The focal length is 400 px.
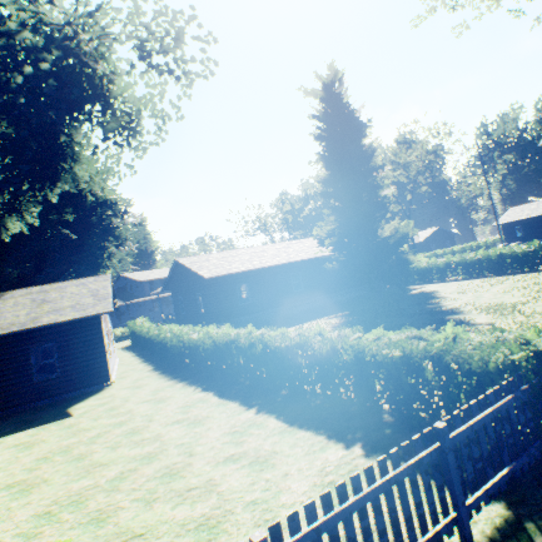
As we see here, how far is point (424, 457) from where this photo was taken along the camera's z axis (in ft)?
15.5

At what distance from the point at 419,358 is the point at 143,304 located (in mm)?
74118

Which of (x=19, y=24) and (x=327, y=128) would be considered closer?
(x=19, y=24)

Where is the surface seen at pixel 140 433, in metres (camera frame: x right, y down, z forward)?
(-3.61, 4.53, 12.13)

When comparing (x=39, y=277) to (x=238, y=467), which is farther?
(x=39, y=277)

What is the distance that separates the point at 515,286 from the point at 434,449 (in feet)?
75.6

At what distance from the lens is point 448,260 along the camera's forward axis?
116 feet

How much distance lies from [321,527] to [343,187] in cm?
3135

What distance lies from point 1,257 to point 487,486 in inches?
1611

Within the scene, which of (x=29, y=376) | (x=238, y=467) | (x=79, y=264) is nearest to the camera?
(x=238, y=467)

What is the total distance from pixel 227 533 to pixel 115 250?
3869 cm

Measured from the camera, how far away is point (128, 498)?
8287 millimetres

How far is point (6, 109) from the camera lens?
50.1 feet

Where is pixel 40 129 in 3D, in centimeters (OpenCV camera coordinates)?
(-881, -553, 1571)

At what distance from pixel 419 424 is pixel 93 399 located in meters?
15.1

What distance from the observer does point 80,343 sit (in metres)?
20.5

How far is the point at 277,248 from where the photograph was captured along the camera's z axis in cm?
3709

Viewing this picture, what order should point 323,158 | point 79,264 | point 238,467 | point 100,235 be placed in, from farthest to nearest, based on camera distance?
point 79,264 > point 100,235 > point 323,158 > point 238,467

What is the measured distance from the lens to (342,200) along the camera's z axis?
32.9 m

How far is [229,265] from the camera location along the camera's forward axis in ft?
104

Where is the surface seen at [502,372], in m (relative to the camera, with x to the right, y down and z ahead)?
(3.56, 1.52, 6.03)

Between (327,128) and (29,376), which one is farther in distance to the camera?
(327,128)

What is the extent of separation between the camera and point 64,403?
19040 mm
